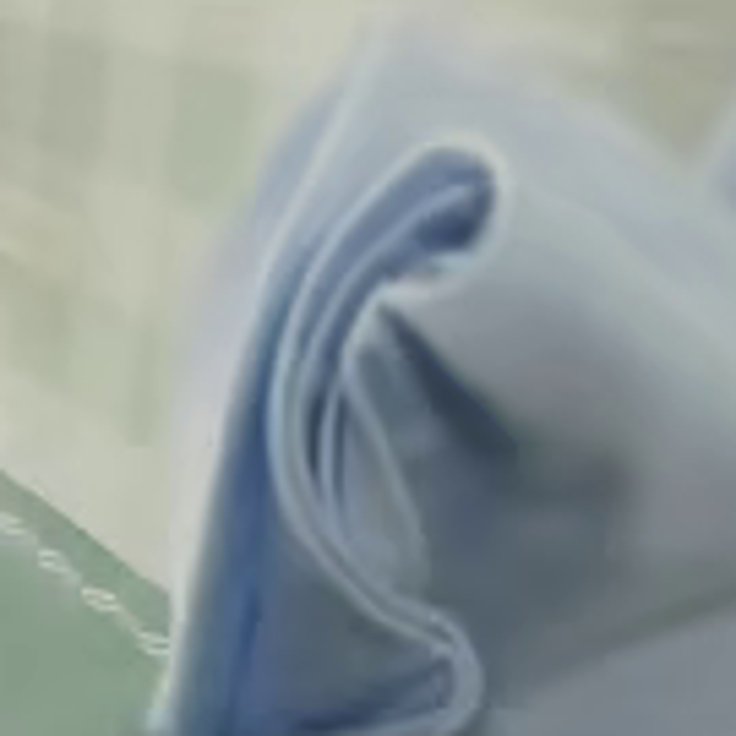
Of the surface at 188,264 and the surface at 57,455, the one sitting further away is the surface at 57,455.
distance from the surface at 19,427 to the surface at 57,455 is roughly 0.030 m
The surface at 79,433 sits 0.438 m from the camera.
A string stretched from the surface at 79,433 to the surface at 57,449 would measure 0.018 m.
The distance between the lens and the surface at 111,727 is 0.428 m.
